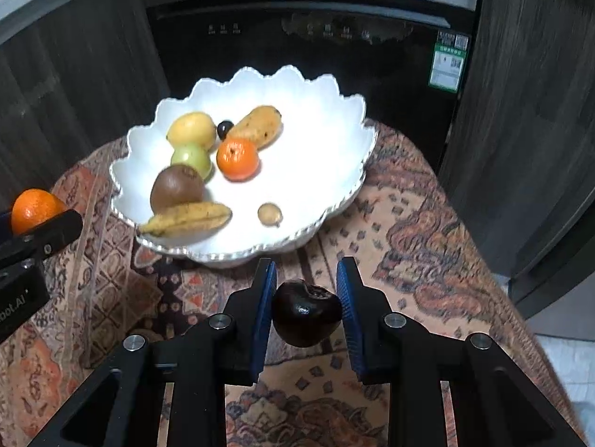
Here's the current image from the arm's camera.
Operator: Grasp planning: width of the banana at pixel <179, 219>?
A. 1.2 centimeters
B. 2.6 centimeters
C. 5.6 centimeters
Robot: B.
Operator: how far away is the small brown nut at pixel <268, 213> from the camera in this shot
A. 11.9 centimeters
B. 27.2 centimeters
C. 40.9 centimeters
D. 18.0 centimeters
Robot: B.
